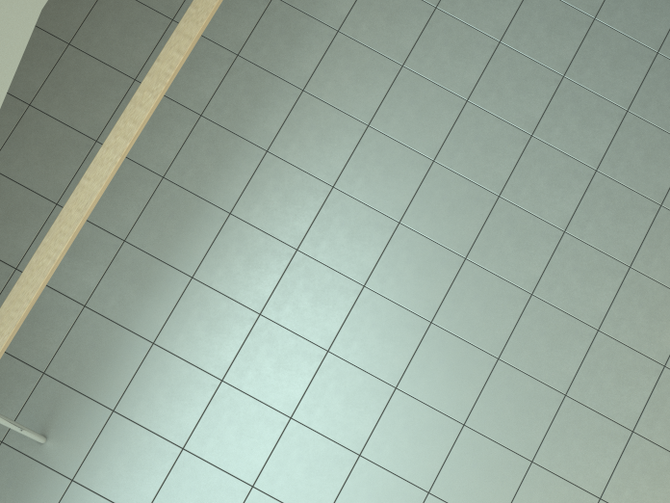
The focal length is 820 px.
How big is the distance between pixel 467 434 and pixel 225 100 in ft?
5.81

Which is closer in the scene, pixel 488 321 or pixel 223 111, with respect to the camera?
pixel 488 321

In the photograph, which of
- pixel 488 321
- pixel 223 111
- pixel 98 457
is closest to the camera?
pixel 98 457

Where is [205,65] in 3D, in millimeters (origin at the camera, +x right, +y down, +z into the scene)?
(-560, -773, 3850)

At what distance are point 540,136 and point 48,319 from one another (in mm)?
2257

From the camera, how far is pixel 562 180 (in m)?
3.76

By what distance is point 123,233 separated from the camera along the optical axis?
140 inches

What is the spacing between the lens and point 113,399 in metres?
3.29

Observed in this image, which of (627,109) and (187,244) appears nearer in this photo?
(187,244)

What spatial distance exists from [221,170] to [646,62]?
1.97 meters

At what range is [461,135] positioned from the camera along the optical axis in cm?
381

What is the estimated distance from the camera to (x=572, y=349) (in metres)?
3.49

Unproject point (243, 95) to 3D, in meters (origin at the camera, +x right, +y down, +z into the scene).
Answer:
(-0.40, -0.64, 3.81)

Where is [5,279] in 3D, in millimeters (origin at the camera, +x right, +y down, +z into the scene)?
(-1358, 122, 3447)

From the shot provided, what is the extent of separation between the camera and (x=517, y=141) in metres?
3.81

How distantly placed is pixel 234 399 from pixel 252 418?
0.11 meters

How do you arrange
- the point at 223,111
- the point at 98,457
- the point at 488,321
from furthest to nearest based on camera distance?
the point at 223,111 > the point at 488,321 > the point at 98,457

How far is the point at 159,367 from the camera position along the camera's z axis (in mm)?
3352

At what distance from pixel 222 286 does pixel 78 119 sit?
0.95 meters

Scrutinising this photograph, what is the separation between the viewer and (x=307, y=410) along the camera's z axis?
3323 mm

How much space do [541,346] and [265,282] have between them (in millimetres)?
1200

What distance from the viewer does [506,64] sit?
155 inches
